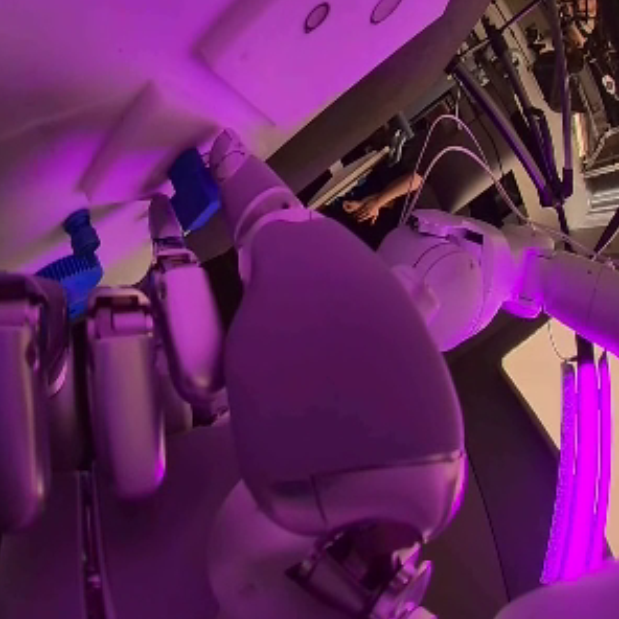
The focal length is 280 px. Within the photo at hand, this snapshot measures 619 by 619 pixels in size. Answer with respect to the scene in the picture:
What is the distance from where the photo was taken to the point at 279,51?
0.297 ft

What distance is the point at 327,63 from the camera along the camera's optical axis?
127mm

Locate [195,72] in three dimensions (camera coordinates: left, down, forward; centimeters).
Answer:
(3.7, -6.7, 7.8)

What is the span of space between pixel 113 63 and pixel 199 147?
6.3 cm

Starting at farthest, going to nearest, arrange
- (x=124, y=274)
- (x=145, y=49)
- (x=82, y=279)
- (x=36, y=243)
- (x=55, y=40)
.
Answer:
1. (x=124, y=274)
2. (x=82, y=279)
3. (x=36, y=243)
4. (x=145, y=49)
5. (x=55, y=40)

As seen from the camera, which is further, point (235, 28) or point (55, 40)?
point (235, 28)

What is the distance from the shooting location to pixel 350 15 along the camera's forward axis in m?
0.097

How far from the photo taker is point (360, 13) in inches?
3.94

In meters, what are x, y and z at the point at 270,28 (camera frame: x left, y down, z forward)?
(0.009, -0.076, 0.076)

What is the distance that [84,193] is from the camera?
0.270 feet

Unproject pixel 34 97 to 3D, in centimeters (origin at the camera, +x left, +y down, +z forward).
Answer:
(6.7, -4.2, 3.8)

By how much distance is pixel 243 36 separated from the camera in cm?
7.1

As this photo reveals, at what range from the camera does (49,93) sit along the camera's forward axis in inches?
1.62

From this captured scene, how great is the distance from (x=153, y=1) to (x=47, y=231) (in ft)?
0.315

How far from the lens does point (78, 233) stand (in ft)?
0.310

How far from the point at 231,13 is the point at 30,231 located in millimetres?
107

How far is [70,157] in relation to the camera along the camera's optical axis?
0.065m

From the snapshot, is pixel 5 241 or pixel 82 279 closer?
pixel 5 241

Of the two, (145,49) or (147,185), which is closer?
(145,49)

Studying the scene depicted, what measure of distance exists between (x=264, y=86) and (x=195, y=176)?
45 millimetres

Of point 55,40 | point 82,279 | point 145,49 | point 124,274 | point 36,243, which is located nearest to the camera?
point 55,40

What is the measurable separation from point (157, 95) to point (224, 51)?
0.026m
